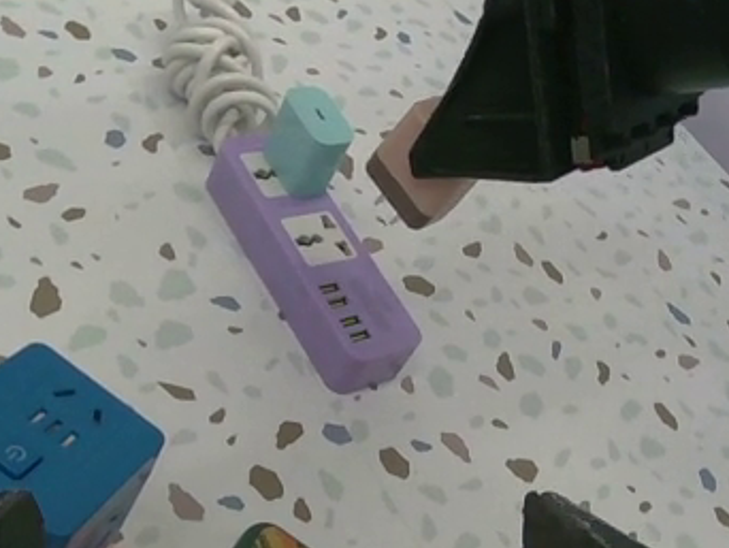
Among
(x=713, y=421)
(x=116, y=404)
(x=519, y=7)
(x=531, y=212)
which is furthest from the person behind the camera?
(x=531, y=212)

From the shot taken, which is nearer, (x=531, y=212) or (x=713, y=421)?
(x=713, y=421)

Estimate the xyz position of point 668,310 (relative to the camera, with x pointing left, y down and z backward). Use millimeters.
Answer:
(-214, 26, -597)

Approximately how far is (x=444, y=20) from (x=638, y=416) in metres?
0.397

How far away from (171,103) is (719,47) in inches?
13.63

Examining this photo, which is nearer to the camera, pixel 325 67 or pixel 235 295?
pixel 235 295

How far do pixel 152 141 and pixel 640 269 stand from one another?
0.355m

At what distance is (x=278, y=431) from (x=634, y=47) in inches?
8.96

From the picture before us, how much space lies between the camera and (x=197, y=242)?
1.506 feet

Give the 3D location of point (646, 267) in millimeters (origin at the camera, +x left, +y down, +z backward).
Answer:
(-206, -4, -621)

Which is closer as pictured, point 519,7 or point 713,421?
point 519,7

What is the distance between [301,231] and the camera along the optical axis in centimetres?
45.1

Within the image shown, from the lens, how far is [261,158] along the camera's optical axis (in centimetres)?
47.3

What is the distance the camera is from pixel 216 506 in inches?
14.08

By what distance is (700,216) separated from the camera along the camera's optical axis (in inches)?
27.73

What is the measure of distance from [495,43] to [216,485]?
217 mm

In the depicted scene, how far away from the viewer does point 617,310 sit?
573 mm

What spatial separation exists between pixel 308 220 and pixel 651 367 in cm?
25.2

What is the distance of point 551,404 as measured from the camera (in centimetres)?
48.7

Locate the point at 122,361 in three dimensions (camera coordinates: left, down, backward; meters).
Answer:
(0.115, 0.041, -0.389)

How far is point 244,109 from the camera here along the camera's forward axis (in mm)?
493

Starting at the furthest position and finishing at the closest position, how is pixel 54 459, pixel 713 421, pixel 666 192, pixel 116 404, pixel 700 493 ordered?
pixel 666 192 > pixel 713 421 > pixel 700 493 > pixel 116 404 > pixel 54 459

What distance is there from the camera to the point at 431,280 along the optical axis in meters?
0.517
